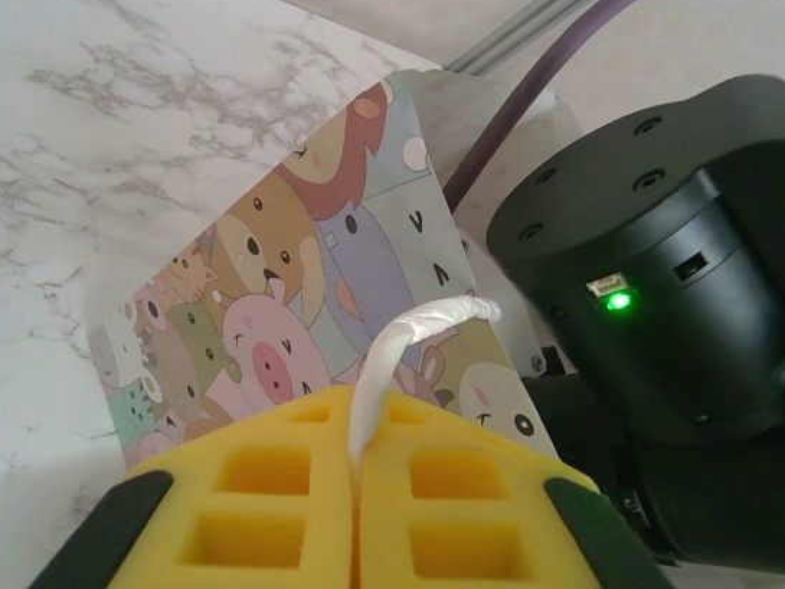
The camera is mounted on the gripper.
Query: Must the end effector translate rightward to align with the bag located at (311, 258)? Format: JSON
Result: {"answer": false}
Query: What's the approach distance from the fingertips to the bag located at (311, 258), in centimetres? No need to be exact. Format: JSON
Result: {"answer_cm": 9}
